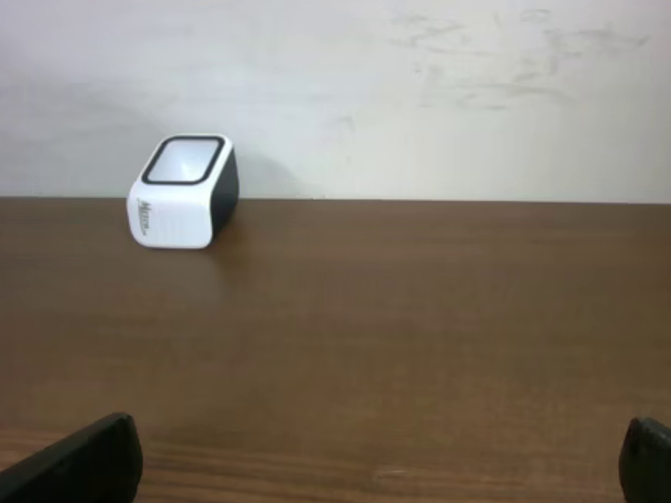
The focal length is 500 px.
the point at (656,169) z-depth ... 56.2 centimetres.
camera range to the point at (306,72) ... 57.6 centimetres.
range to the point at (459,391) ... 33.3 centimetres.
the point at (189,175) to the point at (532,422) straight line ... 41.1 centimetres.
d(the point at (135,233), the point at (656,169)) ... 59.6 centimetres.
the point at (189,175) depth ... 54.1 centimetres.
